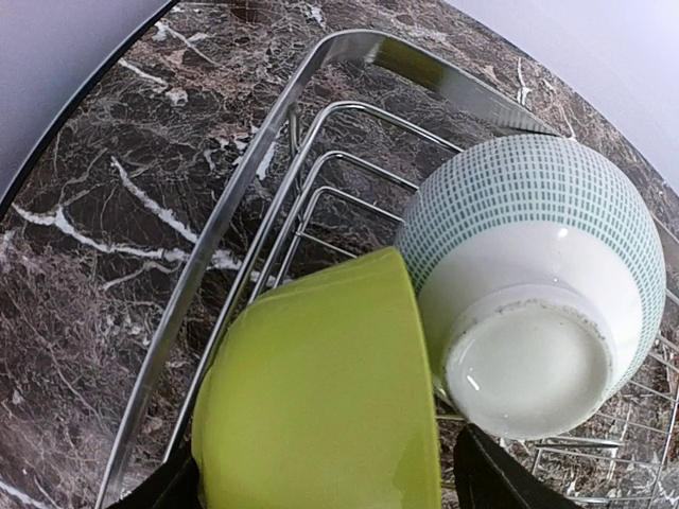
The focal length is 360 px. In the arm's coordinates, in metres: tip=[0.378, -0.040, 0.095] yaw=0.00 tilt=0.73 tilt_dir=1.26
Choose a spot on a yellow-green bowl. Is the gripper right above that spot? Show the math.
Yellow-green bowl: at (314, 418)
Where the gripper would land: (339, 448)
Offset right in the picture ≈ -0.013 m
Offset up in the picture ≈ 0.015 m
Picture right, in the arm's axes = (cos(yaw), sin(yaw)) = (cos(0.00), sin(0.00)) = (1.000, 0.000)
Picture up, in the arm's axes = (-sin(yaw), cos(yaw)) = (0.000, 1.000)
Move = offset right × picture right + offset up × picture up = -0.013 × (1.000, 0.000) + 0.015 × (0.000, 1.000) = (-0.013, 0.015) m
Target = tip + move = (0.378, -0.040) + (-0.013, 0.015) = (0.365, -0.025) m
Length of the move = √((-0.013)² + 0.015²) = 0.01985 m
Lined up (within 0.02 m)? 0.01985 < 0.02, so yes
